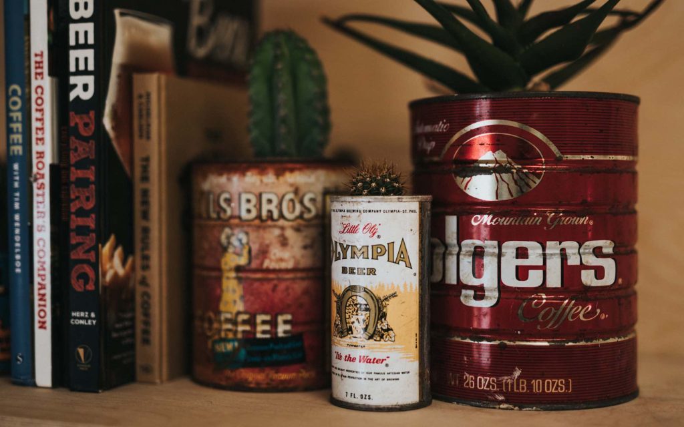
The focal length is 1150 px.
Looking through the camera, the spot at (140, 173) is about 68.7 centimetres away.
Measured from the camera, the tan book spine @ (146, 227) is 68.9 centimetres away.
The book @ (169, 201) is at a depth of 69.6 centimetres.
Seen from the camera, the vintage tin can @ (531, 248) lies at a depth of 62.0 centimetres.
The scene depth at the spot at (511, 161) is 62.1 centimetres.
